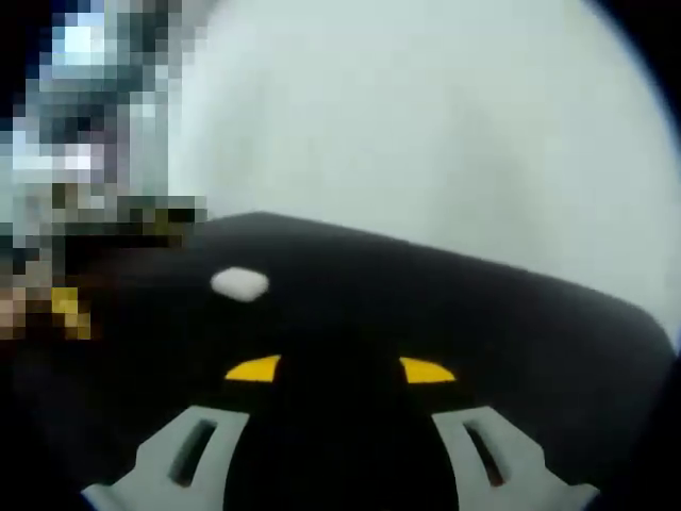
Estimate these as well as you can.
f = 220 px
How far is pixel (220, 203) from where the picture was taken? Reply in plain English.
Maybe 89.2 centimetres.

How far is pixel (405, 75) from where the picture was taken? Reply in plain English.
Maybe 33.0 centimetres.

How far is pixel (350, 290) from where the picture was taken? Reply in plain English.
Maybe 24.4 centimetres.

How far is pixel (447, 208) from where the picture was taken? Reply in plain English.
Maybe 38.3 centimetres.

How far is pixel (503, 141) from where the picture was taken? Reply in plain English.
Maybe 27.5 centimetres.

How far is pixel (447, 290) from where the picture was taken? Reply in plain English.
Maybe 24.6 centimetres.

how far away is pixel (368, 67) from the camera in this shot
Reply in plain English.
36.2 centimetres, roughly.

